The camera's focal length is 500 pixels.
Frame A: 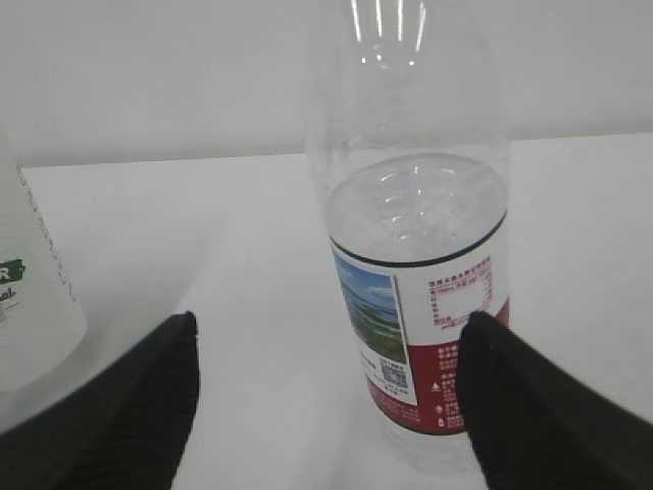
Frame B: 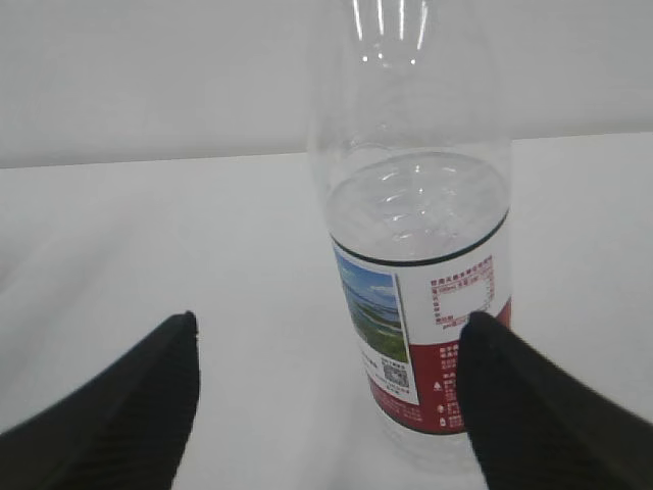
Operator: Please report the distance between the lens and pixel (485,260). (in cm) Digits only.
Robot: 15.1
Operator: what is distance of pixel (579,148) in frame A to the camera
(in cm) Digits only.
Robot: 39.1
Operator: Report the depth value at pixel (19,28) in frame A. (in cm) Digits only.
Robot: 47.7
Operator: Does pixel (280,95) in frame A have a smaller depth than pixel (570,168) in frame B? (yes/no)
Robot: No
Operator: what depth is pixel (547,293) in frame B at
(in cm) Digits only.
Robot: 28.2
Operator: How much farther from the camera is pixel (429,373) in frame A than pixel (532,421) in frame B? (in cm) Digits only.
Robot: 9.0
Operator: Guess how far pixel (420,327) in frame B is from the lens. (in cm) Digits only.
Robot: 15.9
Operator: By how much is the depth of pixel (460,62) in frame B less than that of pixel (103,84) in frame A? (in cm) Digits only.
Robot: 9.5
